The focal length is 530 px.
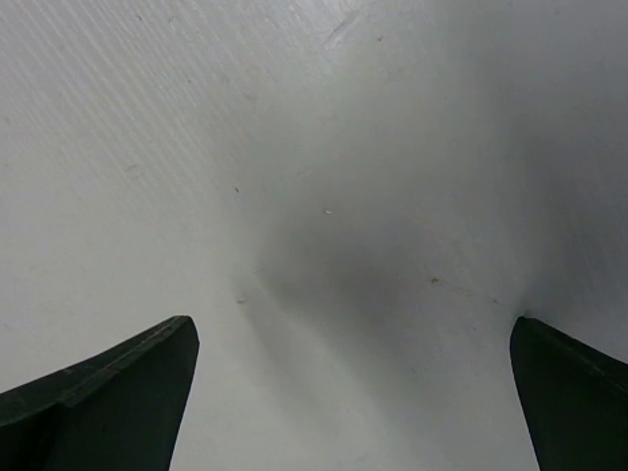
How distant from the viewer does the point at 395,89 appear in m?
0.125

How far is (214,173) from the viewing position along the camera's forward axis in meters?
0.158

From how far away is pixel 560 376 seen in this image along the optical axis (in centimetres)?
10.8

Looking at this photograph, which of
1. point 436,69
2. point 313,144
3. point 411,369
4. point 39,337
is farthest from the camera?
point 39,337

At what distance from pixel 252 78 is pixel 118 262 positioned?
3.68 inches

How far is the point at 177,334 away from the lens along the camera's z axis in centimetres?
13.6

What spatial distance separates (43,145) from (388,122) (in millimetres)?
117

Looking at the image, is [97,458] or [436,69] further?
[436,69]

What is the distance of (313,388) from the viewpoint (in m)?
0.191

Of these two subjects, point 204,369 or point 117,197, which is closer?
point 117,197

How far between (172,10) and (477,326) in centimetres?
11.8

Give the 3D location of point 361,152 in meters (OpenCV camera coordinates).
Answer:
(0.012, -0.021, 0.136)

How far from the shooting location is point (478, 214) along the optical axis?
133 millimetres

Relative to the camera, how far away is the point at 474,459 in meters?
0.180

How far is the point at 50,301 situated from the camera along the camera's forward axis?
0.735ft

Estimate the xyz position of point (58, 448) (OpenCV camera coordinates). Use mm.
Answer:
(-40, 33, 83)

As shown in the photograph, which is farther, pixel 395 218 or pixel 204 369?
pixel 204 369

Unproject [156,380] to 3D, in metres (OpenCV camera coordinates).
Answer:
(-0.036, 0.033, 0.122)

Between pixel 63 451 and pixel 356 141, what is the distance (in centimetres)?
9.2

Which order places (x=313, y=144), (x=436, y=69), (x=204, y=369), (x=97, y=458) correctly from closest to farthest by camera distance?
(x=97, y=458)
(x=436, y=69)
(x=313, y=144)
(x=204, y=369)

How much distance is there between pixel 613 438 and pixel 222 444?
7.29 inches

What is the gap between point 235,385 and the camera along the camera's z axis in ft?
0.683
